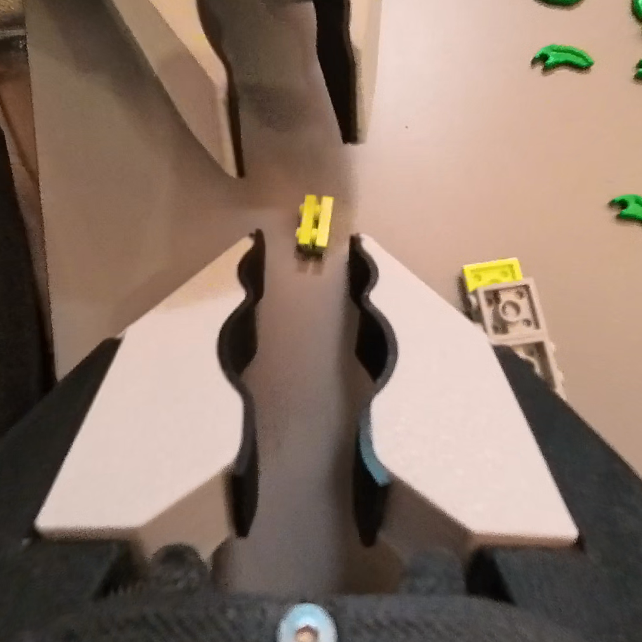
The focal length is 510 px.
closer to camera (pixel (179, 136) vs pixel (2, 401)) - pixel (2, 401)
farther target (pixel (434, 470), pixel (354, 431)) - pixel (354, 431)
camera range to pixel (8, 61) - 223 millimeters
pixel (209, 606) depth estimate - 54 millimeters
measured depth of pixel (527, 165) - 163 millimeters
